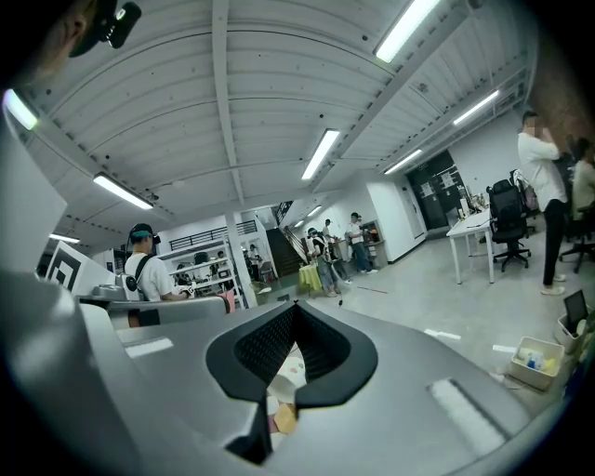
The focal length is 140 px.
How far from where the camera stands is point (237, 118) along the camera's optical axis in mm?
1363

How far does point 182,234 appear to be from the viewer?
6.615 m

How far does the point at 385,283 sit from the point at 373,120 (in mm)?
2962

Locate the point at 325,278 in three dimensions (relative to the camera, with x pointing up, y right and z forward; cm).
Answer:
(-95.4, 59.8, 289.4)

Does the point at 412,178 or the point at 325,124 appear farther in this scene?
the point at 412,178

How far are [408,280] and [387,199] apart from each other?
2647 mm

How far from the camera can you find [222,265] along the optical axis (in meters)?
2.981

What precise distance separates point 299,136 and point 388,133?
200.9 cm

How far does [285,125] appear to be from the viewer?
1715 millimetres

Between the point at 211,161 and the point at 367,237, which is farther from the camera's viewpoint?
the point at 367,237

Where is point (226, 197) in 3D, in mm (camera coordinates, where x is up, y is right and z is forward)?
(911, -1790, 3240)

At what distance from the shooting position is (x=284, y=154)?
2381mm

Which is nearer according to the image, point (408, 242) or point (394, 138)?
point (394, 138)

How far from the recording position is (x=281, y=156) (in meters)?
2.401

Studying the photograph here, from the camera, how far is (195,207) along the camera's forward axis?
3134mm

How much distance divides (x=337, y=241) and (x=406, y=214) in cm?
258.8

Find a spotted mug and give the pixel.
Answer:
(286, 369)

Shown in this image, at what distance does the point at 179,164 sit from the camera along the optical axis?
1.657 m
